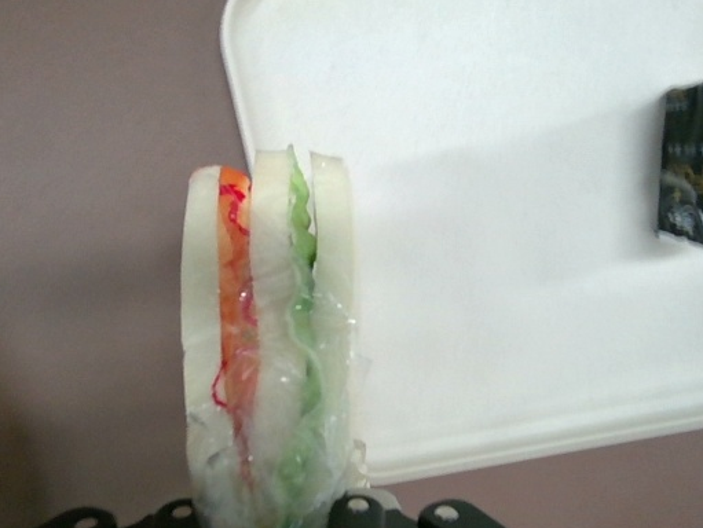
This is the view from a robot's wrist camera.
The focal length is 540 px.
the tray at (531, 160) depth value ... 271 millimetres
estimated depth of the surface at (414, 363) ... 291 millimetres
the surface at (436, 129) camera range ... 269 millimetres
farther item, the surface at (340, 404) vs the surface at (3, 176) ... the surface at (3, 176)
